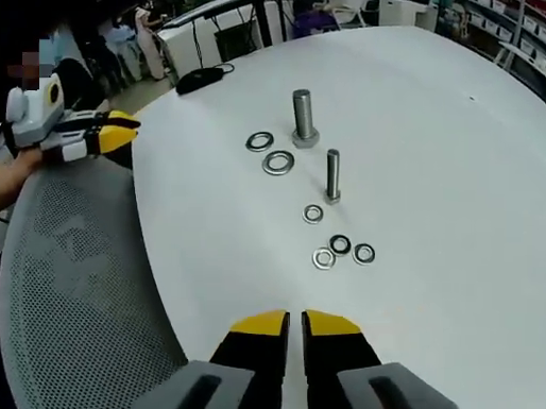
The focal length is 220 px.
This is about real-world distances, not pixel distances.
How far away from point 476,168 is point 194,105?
0.469 m

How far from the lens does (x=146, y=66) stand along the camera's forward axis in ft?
10.380

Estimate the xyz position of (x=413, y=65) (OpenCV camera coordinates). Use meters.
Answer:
(0.311, -0.322, 0.360)

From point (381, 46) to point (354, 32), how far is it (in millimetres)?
168

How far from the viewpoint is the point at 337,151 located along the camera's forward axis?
16.3 cm

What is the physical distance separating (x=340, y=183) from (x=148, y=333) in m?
0.247

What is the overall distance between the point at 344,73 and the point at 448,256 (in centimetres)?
35.6

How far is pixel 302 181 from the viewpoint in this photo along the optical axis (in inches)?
9.06

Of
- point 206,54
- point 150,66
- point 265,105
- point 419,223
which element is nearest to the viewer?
point 419,223

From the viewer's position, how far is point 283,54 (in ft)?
1.498

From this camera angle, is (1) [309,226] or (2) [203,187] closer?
(1) [309,226]

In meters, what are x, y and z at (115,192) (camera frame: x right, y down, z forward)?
(-0.233, -0.019, 0.270)

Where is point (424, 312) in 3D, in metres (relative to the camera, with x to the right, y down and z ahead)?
(0.122, 0.088, 0.135)

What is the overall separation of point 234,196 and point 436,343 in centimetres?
24.0

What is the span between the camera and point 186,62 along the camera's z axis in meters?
1.632

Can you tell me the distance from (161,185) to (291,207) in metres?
0.179

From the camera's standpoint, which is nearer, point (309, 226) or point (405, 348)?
point (405, 348)

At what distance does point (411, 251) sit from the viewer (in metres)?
0.166

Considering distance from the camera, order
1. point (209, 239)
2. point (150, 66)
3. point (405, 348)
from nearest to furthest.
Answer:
point (405, 348), point (209, 239), point (150, 66)

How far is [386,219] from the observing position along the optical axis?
18.8 cm

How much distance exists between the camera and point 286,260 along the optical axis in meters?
0.187

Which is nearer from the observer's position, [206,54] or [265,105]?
[265,105]

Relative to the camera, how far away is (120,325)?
0.524 ft
